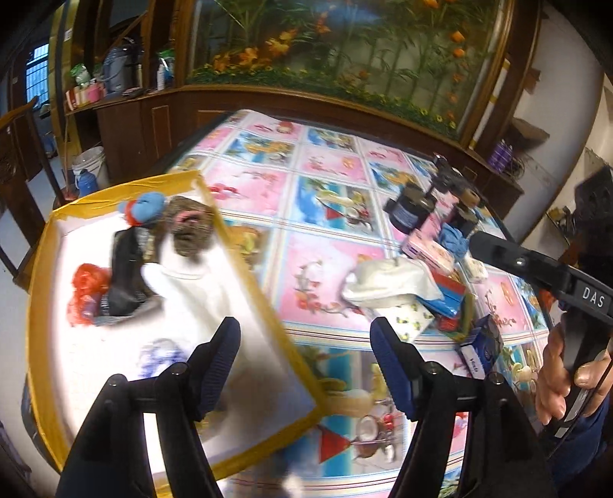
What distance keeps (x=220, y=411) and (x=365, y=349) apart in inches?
5.79

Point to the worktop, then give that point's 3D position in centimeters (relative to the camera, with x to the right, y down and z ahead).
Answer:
[307, 268], at (0.1, 1.3, 27.0)

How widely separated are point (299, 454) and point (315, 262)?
0.20 meters

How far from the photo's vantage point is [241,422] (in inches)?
5.72

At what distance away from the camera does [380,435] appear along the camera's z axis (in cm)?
15.8

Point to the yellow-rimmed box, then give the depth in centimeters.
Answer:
[242, 267], 20.6 centimeters

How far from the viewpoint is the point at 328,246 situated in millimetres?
300

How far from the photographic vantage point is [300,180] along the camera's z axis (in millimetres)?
390

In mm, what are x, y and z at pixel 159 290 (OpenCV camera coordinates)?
(-116, 26, 161)

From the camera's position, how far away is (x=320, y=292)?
0.827 ft

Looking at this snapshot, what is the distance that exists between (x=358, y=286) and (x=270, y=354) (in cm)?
10.1

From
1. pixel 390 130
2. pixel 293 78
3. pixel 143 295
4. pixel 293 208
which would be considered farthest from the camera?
pixel 390 130

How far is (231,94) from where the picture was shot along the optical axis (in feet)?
3.41

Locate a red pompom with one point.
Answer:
(86,284)

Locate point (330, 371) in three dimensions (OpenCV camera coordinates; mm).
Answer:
(22, 103, 196)

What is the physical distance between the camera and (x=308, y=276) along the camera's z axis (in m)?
0.26

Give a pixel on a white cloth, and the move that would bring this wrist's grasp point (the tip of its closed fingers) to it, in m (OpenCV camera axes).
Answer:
(387, 282), offset (0.073, -0.013, 0.071)

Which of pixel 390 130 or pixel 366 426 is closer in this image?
pixel 366 426

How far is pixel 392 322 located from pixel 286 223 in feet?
0.60

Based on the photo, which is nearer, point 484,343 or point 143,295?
point 143,295

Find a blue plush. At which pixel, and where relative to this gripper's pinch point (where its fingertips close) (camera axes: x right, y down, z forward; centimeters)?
(148, 207), offset (-17.5, -9.1, 8.4)

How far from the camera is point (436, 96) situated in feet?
3.41

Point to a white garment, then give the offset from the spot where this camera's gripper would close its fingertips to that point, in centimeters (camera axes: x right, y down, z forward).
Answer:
(199, 291), offset (-9.3, -0.5, 6.1)
